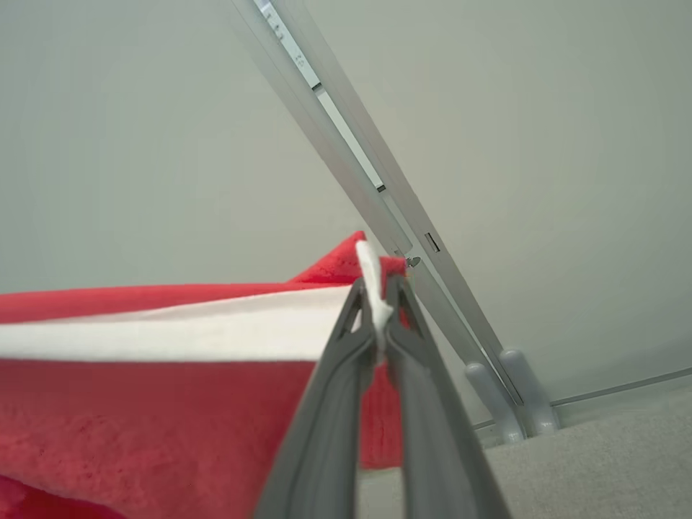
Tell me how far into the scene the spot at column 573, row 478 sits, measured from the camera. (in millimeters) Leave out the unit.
293

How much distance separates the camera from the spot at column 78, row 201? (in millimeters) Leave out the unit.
546

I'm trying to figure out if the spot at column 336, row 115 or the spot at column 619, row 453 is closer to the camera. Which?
spot at column 619, row 453

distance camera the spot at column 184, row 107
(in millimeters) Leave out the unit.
460

